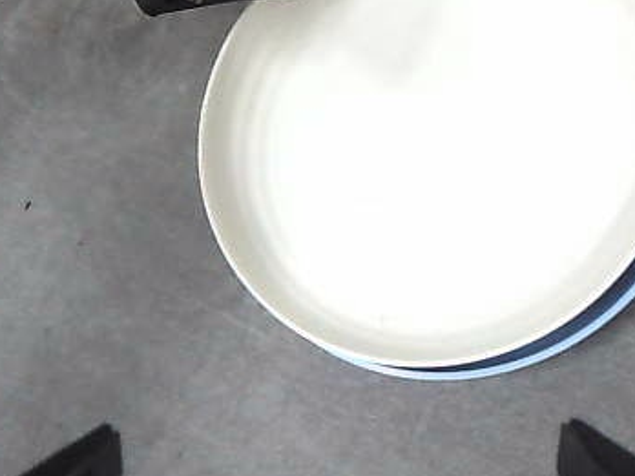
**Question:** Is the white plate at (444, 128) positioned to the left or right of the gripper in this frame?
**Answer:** right

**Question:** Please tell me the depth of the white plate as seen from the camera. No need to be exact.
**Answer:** 381 mm

